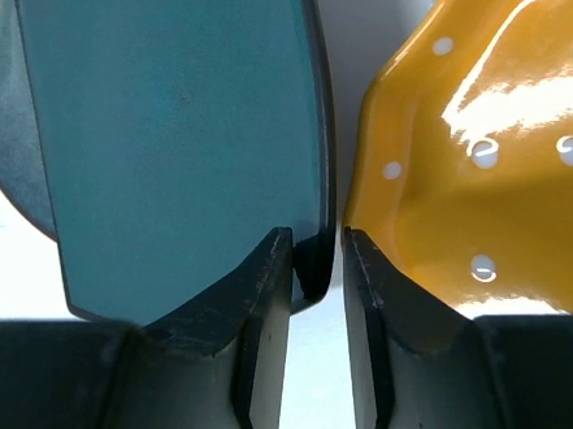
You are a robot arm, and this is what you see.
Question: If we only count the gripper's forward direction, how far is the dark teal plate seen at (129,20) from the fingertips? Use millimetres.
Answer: 100

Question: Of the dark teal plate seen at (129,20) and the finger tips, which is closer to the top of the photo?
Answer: the dark teal plate seen at (129,20)

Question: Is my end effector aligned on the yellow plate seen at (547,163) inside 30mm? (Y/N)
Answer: N

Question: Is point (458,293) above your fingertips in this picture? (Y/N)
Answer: N

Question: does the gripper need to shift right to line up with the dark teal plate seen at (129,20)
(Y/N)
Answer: N

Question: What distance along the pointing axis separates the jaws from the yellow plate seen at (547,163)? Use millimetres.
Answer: 16

